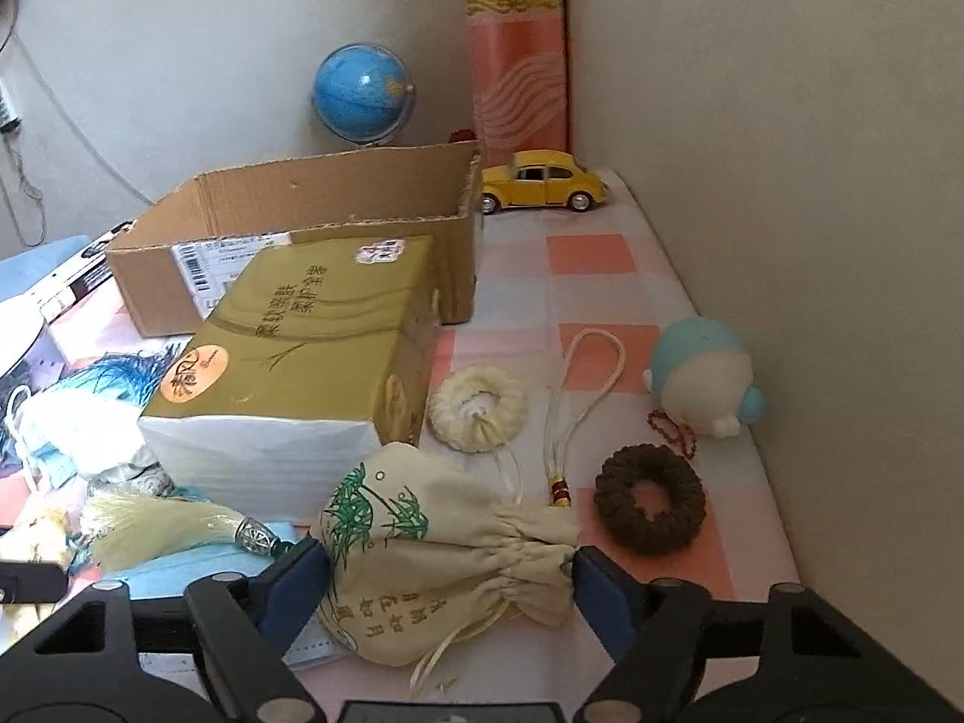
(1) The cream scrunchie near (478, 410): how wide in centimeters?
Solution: Around 4.3 cm, I'd say.
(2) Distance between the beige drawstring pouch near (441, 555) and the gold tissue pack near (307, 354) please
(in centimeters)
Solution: Around 9.9 cm, point to point.
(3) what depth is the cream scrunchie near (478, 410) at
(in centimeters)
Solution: Depth: 24.3 cm.
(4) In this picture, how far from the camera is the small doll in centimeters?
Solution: About 20.5 cm from the camera.
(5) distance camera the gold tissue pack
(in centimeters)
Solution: Looks like 19.2 cm.
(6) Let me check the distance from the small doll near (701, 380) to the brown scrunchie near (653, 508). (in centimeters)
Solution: Approximately 5.5 cm.
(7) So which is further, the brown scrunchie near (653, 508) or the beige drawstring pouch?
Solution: It's the brown scrunchie.
